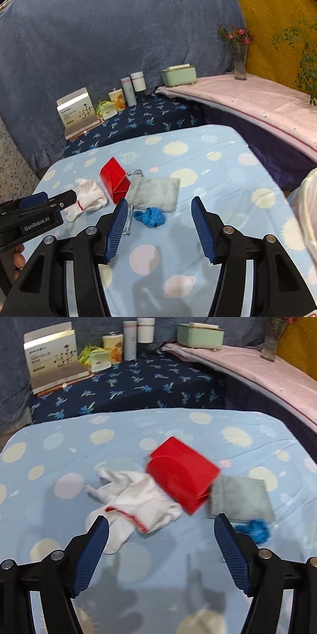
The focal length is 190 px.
From this vantage point, how far off is the white glove at pixel (135,503)?
(a) 0.135 meters (b) 0.088 meters (c) 0.208 meters
Answer: (c)
What's the distance to point (52,539) from the camera position?
(a) 0.095 meters (b) 0.200 meters
Answer: (b)
So how much further back is point (10,377) than point (86,509), then?
(a) 0.421 meters (b) 0.151 meters (c) 0.090 meters (d) 0.252 meters
Answer: (d)
